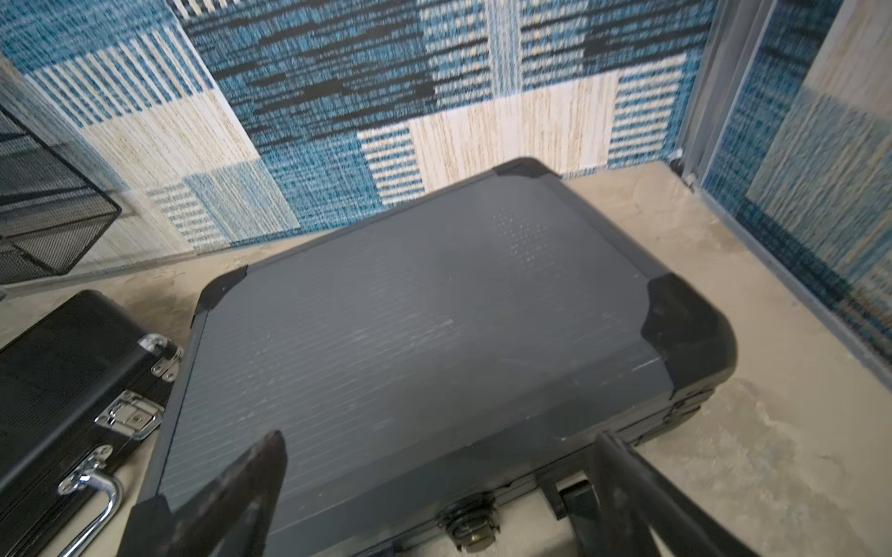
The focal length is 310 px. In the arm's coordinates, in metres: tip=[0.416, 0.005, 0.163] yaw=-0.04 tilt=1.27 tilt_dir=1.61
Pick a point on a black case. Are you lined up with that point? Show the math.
Black case: pixel (441, 345)
Where the gripper would land if lowered straight down: (485, 522)
Gap right in the image: about -0.013 m
Gap up in the image: about 0.070 m
Image right, in the arm's axes = (cos(yaw), sin(yaw)) = (cos(-0.04), sin(-0.04)) = (0.999, -0.040)
Image up, in the arm's axes = (-sin(yaw), cos(yaw)) = (0.040, 0.999)
Move = gap right * image right + gap up * image up = -0.013 * (0.999, -0.040) + 0.070 * (0.040, 0.999) = (-0.010, 0.070) m
New position = tip + move = (0.416, 0.005) + (-0.010, 0.070) = (0.406, 0.075) m
Length of the move = sqrt((-0.010)^2 + 0.070^2) = 0.071 m
Lined up (within 0.02 m)? 0.071 >= 0.02, so no
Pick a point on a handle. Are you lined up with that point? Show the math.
Handle: pixel (85, 476)
Where the gripper would land if lowered straight down: (485, 522)
Gap right in the image: about -0.324 m
Gap up in the image: about 0.039 m
Image right, in the arm's axes = (cos(yaw), sin(yaw)) = (cos(-0.04), sin(-0.04)) = (0.999, -0.040)
Image up, in the arm's axes = (-sin(yaw), cos(yaw)) = (0.040, 0.999)
Move = gap right * image right + gap up * image up = -0.324 * (0.999, -0.040) + 0.039 * (0.040, 0.999) = (-0.322, 0.052) m
New position = tip + move = (0.416, 0.005) + (-0.322, 0.052) = (0.094, 0.057) m
Length of the move = sqrt((-0.322)^2 + 0.052^2) = 0.326 m
Lined up (within 0.02 m)? 0.326 >= 0.02, so no
